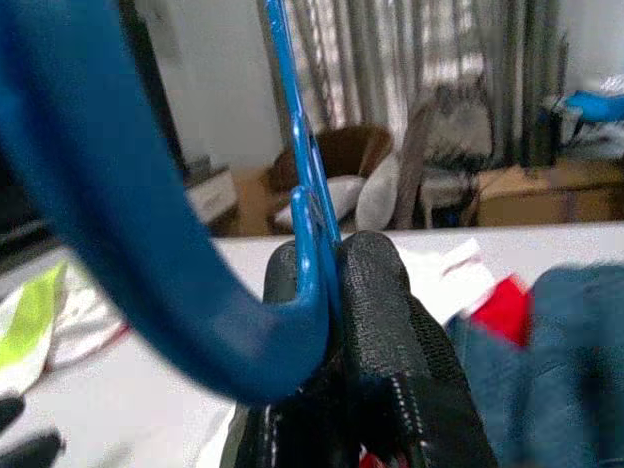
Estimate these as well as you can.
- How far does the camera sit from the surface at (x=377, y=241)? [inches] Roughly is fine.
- Depth: 3 in.
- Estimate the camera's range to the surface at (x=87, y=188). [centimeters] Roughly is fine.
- About 3 cm.
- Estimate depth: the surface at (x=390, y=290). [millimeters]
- Roughly 68 mm from the viewpoint.
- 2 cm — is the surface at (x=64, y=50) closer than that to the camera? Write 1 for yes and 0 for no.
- 0
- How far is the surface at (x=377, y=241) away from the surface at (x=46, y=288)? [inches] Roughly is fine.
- Somewhere around 23 in.
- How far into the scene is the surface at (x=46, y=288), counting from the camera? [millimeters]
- Depth: 532 mm.
